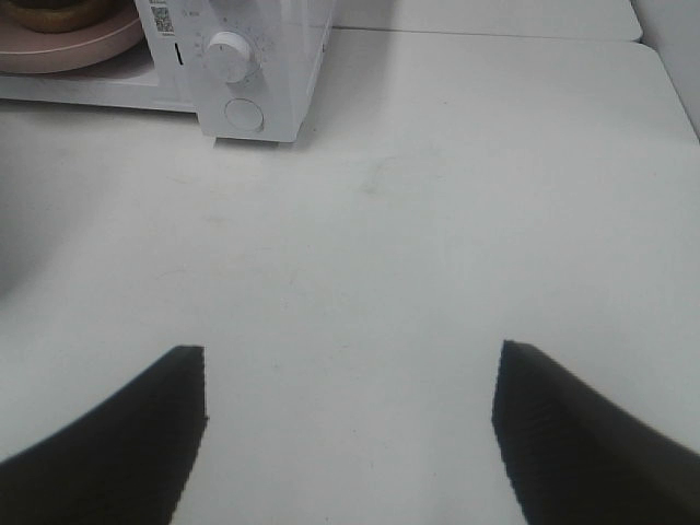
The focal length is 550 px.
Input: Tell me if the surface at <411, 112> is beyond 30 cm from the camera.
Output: yes
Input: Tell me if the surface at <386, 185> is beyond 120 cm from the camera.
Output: no
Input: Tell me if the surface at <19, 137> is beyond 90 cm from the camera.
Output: no
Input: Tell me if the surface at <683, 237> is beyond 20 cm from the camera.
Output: yes
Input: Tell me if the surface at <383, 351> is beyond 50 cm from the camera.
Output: no
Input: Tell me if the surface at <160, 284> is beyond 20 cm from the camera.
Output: yes
